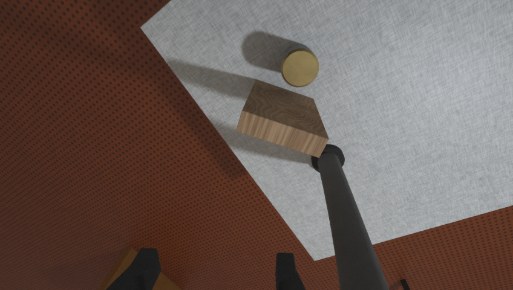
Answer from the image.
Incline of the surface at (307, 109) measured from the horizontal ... 90°
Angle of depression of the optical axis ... 61°
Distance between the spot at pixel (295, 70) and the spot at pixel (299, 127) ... 5 inches
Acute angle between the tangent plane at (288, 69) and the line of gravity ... 90°
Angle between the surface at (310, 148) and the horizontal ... 0°
